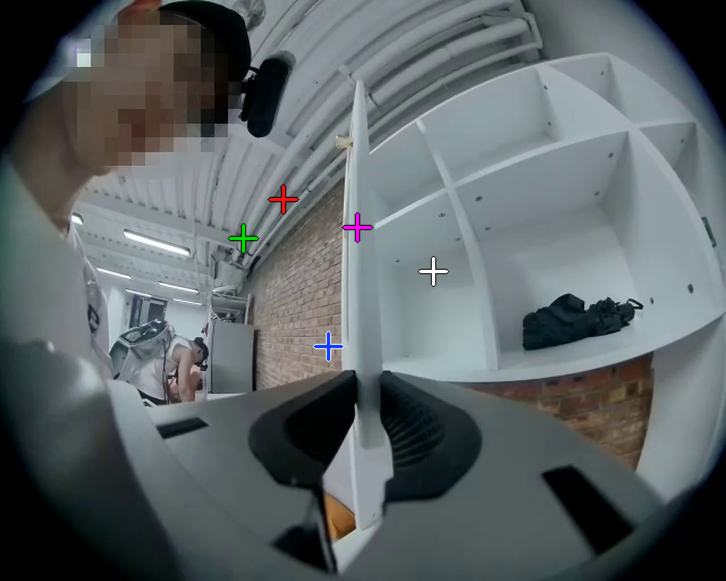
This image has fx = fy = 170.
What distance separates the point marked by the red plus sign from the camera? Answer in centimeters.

135.8 cm

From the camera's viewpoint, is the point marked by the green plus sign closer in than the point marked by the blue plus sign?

no

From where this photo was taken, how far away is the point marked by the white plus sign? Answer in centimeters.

50.8 cm

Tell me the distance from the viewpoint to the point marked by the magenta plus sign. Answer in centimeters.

12.9 cm

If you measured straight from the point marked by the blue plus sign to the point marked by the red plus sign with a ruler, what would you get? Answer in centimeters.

131.6 cm

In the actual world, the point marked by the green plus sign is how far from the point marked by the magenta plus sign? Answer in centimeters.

236.1 cm

